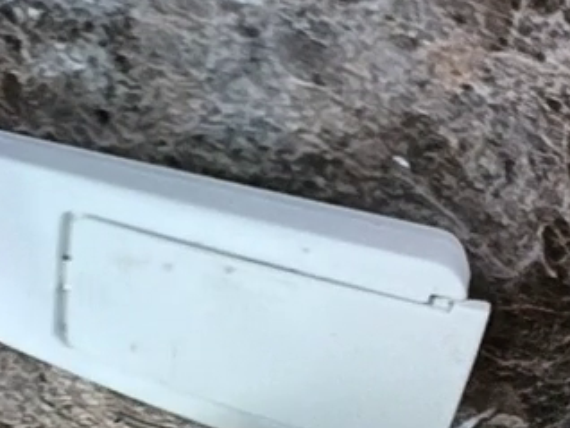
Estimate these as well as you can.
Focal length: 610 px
Q1. Checking: how far is pixel (309, 325) from pixel (119, 215)? (in mm) Leave out the unit.
A1. 32

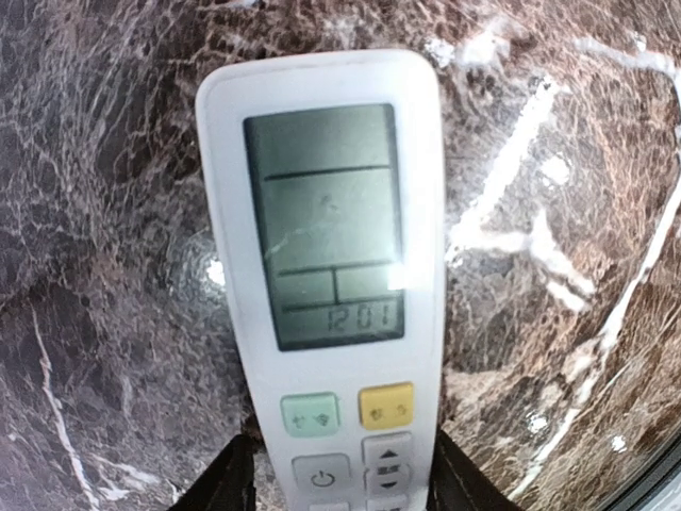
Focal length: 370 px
Q2. Checking: how far is pixel (196, 176) from pixel (46, 427)? (in mm) Leave out the unit.
A2. 120

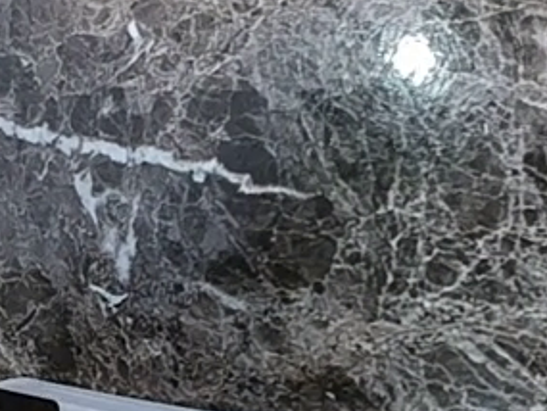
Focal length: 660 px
Q3. Checking: how far is pixel (448, 394) from pixel (45, 77)? (in mm) Leave out the unit.
A3. 183

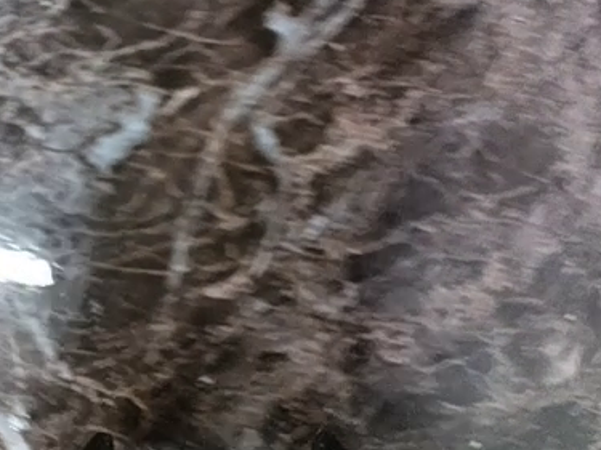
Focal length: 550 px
Q4. Checking: how far is pixel (379, 13) from pixel (66, 237)? (in mm) Leave out the unit.
A4. 64

